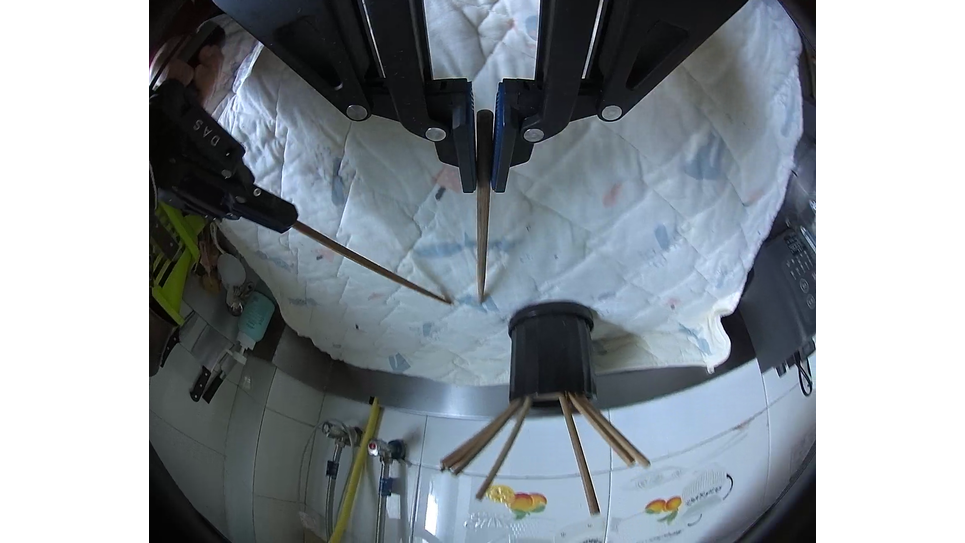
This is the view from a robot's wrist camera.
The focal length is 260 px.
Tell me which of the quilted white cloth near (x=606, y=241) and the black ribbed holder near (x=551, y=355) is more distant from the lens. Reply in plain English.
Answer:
The black ribbed holder is the farther one.
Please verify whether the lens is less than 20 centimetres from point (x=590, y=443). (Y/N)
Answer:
N
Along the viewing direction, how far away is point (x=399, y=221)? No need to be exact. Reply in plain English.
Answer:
About 21 centimetres.
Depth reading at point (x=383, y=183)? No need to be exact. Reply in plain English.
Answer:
Close to 18 centimetres.
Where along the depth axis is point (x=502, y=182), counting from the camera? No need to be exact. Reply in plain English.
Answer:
I'd estimate 11 centimetres.
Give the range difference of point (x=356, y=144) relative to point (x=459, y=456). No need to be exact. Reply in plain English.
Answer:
I'd say -4 centimetres.
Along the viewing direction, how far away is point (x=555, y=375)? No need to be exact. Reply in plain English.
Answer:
Estimated at 23 centimetres.
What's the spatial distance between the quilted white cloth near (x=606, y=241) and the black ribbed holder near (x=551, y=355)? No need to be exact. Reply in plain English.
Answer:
roughly 13 centimetres
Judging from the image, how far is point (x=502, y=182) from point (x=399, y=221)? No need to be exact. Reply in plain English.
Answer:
Looks like 13 centimetres.
